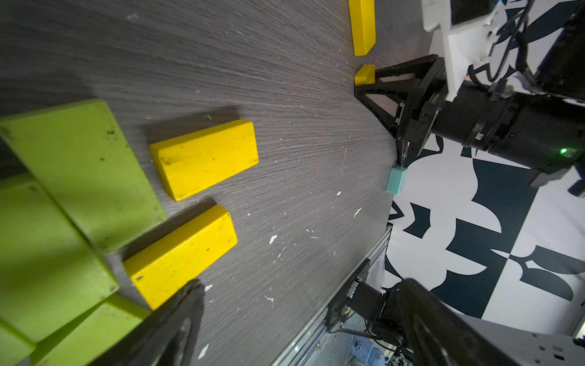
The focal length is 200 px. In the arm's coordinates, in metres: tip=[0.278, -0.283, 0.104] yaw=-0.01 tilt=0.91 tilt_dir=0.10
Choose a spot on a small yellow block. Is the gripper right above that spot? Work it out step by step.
Small yellow block: at (173, 261)
Going straight down, the gripper lands at: (212, 230)
Offset right in the image ≈ -0.026 m
Offset up in the image ≈ -0.006 m
Image right, in the arm's axes = (cos(yaw), sin(yaw)) = (cos(-0.01), sin(-0.01)) = (1.000, -0.010)
Image up, in the arm's axes = (-sin(yaw), cos(yaw)) = (0.010, 1.000)
Move = offset right × image right + offset up × image up = -0.026 × (1.000, -0.010) + (-0.006) × (0.010, 1.000) = (-0.026, -0.006) m
New position = tip + move = (0.278, -0.283) + (-0.026, -0.006) = (0.252, -0.289) m
Distance to move = √((-0.026)² + (-0.006)²) = 0.027 m
Lined up (within 0.02 m)? 0.027 ≥ 0.02, so no
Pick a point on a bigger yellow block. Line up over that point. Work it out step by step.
Bigger yellow block: at (362, 14)
Going straight down, the gripper lands at: (212, 230)
Offset right in the image ≈ 0.189 m
Offset up in the image ≈ 0.150 m
Image right, in the arm's axes = (cos(yaw), sin(yaw)) = (cos(-0.01), sin(-0.01)) = (1.000, -0.010)
Image up, in the arm's axes = (-sin(yaw), cos(yaw)) = (0.010, 1.000)
Move = offset right × image right + offset up × image up = 0.189 × (1.000, -0.010) + 0.150 × (0.010, 1.000) = (0.191, 0.148) m
New position = tip + move = (0.278, -0.283) + (0.191, 0.148) = (0.469, -0.135) m
Distance to move = √(0.191² + 0.148²) = 0.242 m
Lined up already (within 0.02 m)? 0.242 ≥ 0.02, so no
